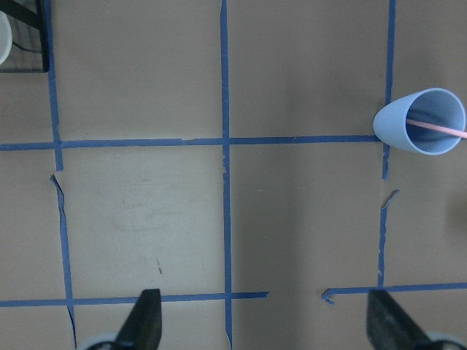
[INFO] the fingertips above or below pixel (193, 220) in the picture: below
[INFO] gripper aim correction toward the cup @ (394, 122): right 0.186 m and up 0.094 m
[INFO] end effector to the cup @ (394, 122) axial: 0.281 m
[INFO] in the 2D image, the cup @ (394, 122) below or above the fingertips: above
